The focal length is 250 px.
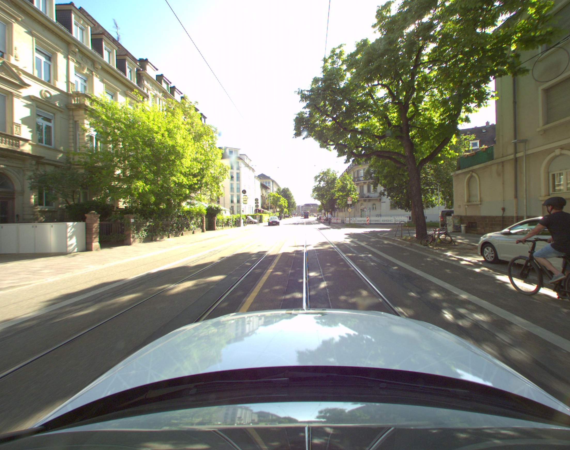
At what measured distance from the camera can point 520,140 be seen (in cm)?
1055

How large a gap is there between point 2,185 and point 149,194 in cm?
780

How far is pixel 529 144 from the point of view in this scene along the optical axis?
10657mm

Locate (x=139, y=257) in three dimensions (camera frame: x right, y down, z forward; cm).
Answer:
(-597, 131, 1093)

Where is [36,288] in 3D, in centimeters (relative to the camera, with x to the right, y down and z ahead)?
(-572, 143, 631)

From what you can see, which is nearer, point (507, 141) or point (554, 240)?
point (554, 240)

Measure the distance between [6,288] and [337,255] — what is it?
9.05m

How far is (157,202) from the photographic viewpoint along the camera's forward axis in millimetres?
17646

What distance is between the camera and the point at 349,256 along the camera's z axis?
905cm

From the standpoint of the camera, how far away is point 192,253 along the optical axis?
36.8ft

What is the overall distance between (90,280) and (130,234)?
8.55 m

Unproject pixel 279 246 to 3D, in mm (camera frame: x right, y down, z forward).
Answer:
(-243, 1059, 12598)

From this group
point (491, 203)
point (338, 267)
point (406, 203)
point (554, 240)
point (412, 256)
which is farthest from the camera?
point (406, 203)

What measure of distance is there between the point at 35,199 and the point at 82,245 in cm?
708

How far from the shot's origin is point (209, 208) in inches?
1068

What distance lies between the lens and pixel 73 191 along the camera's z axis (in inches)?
583

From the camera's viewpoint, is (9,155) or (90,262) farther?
(9,155)

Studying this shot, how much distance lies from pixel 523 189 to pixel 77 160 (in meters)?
26.1

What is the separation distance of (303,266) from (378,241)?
8.12m

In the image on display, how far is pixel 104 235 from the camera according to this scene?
14.8m

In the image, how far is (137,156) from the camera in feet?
47.3

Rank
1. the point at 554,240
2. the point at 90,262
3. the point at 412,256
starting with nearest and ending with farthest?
1. the point at 554,240
2. the point at 412,256
3. the point at 90,262

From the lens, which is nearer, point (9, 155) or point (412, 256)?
point (412, 256)
